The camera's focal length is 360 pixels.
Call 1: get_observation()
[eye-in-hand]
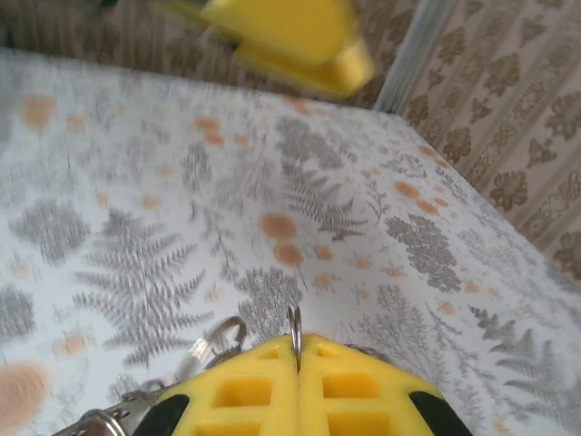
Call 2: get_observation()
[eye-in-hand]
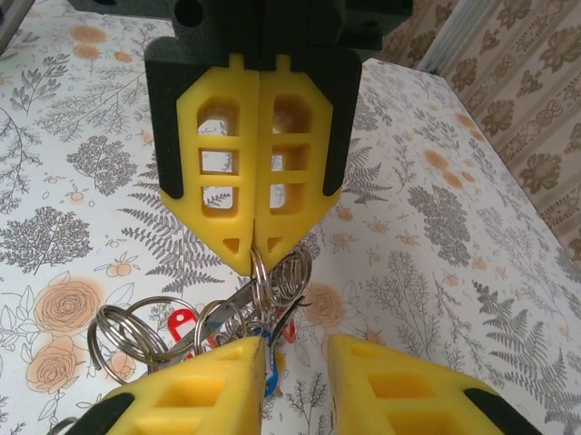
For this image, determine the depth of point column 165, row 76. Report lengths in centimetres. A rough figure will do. It's roughly 8 cm from the lens.
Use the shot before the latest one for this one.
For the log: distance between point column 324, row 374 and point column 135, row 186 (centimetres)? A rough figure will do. About 34 cm apart.
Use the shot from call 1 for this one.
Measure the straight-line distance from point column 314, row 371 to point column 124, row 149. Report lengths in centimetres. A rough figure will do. Approximately 40 cm.
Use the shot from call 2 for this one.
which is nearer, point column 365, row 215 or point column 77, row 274 It's point column 77, row 274.
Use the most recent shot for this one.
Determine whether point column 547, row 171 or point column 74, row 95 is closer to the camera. It looks like point column 74, row 95 is nearer.
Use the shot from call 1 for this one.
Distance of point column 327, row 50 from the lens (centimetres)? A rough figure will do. The camera is 11 cm from point column 327, row 50.
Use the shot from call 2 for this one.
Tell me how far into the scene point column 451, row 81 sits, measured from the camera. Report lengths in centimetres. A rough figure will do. Maybe 77 cm.
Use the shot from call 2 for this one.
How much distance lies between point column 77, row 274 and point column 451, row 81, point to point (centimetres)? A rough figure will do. 79 cm
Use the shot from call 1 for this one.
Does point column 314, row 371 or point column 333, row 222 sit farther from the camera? Point column 333, row 222 lies farther out.
